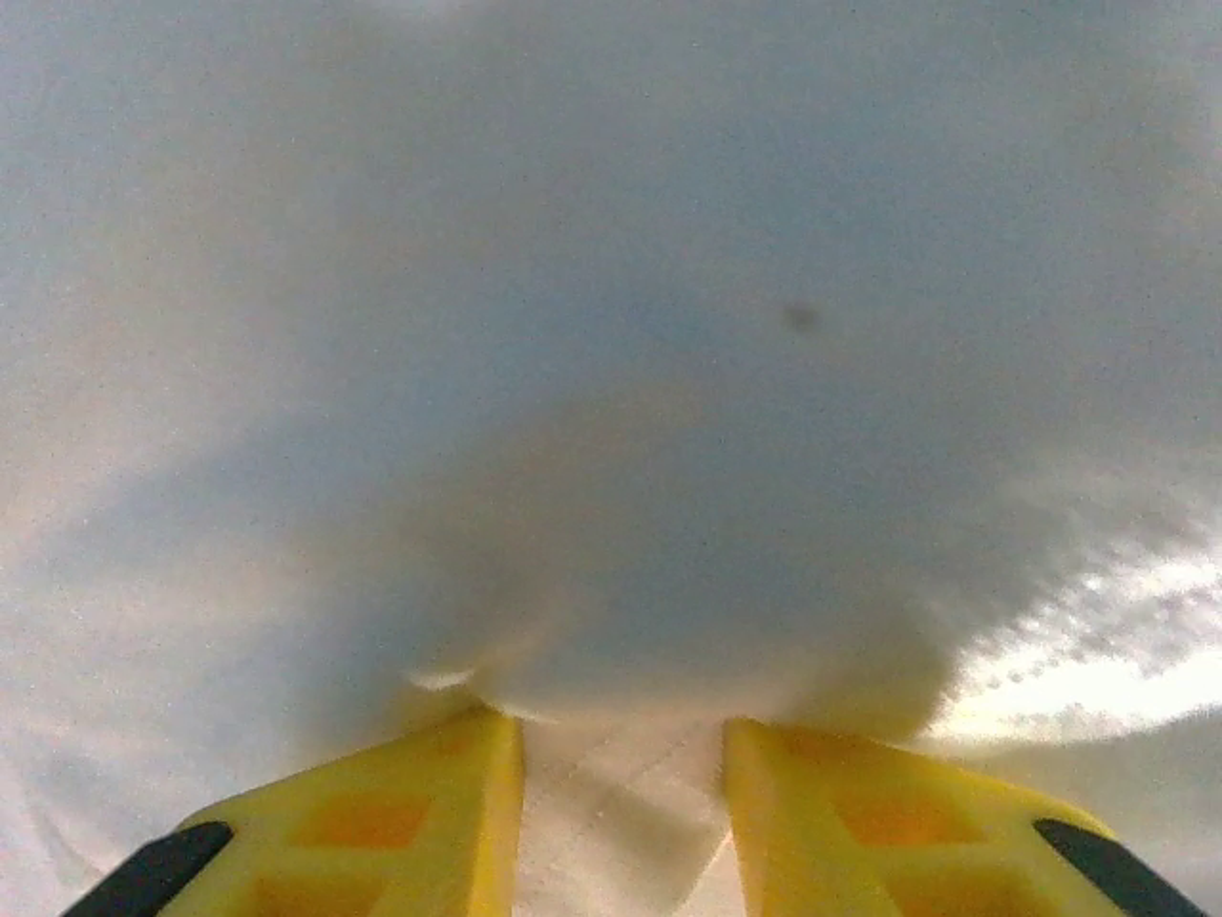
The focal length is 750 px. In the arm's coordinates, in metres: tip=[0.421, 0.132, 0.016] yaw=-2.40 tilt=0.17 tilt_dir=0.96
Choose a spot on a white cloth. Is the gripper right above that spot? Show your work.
White cloth: at (631, 373)
Where the gripper would land: (625, 743)
Offset right in the picture ≈ 0.001 m
Offset up in the picture ≈ 0.048 m
Picture right, in the arm's axes = (cos(yaw), sin(yaw)) = (cos(-2.40), sin(-2.40)) = (-0.737, -0.675)
Picture up, in the arm's axes = (-sin(yaw), cos(yaw)) = (0.675, -0.737)
Move = offset right · picture right + offset up · picture up = 0.001 · (-0.737, -0.675) + 0.048 · (0.675, -0.737) = (0.032, -0.036) m
Target = tip + move = (0.421, 0.132) + (0.032, -0.036) = (0.453, 0.096) m
Length of the move = √(0.032² + (-0.036)²) = 0.048 m
Lined up (within 0.02 m)? 0.048 ≥ 0.02, so no
